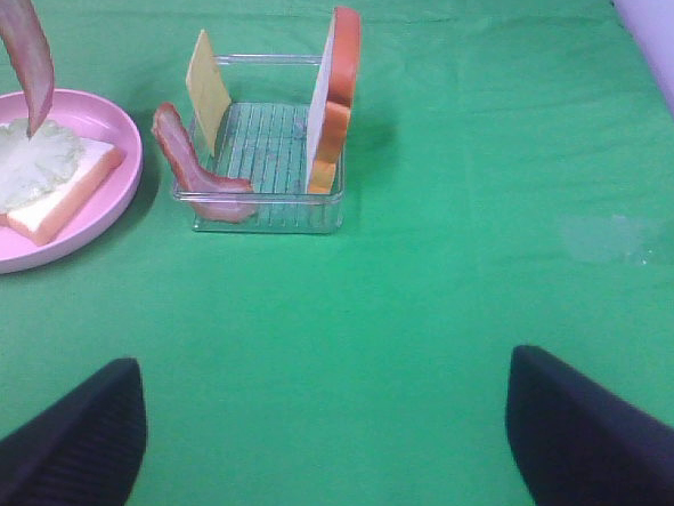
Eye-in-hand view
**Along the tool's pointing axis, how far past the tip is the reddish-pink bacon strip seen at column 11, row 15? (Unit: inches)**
12.2 inches

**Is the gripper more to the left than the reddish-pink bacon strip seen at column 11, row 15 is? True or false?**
false

